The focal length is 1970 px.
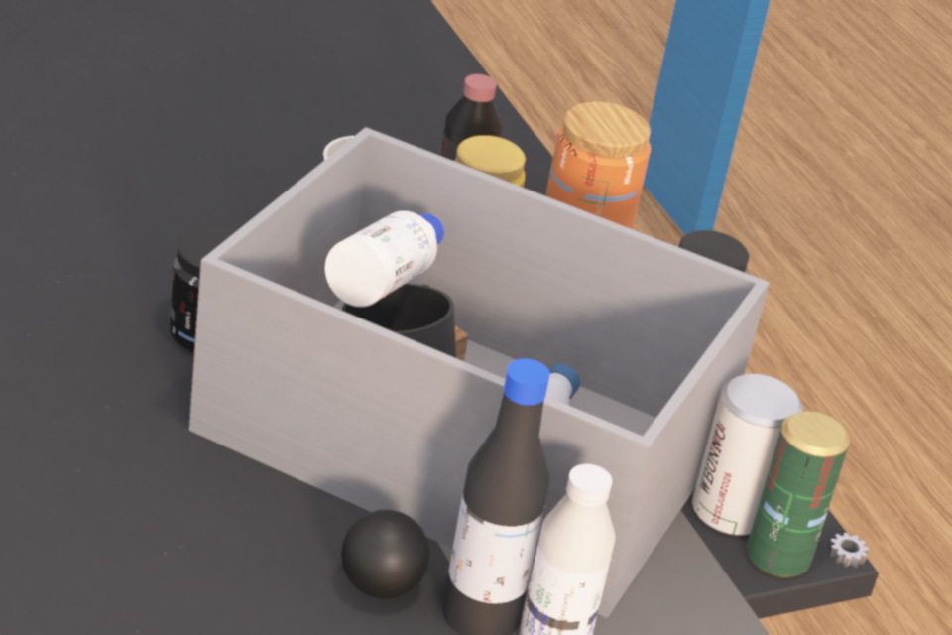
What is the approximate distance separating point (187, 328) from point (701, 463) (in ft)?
1.479

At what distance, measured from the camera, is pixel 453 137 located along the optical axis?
1.890 m

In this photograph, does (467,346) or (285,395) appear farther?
(467,346)

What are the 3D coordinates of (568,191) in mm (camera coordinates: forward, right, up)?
(1848, 87, 118)

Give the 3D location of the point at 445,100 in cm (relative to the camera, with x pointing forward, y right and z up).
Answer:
(213.0, -3.3, 23.4)

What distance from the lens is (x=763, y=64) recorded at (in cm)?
380.8

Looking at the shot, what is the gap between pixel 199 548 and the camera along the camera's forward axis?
1.510 meters

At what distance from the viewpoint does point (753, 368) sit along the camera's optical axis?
9.783 feet

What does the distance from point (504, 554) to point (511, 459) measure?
0.080 metres

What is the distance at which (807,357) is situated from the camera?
119.11 inches

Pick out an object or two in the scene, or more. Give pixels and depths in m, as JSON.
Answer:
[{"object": "can", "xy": [797, 493], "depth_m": 1.522}, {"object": "jar", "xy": [601, 161], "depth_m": 1.820}]

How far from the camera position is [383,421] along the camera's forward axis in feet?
4.980

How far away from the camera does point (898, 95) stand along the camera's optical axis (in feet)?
12.409

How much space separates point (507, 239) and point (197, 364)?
0.971ft

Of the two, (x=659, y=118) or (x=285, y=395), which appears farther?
(x=659, y=118)

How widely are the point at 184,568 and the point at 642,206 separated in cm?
193.2

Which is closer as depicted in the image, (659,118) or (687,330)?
(687,330)

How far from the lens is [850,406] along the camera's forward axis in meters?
2.938
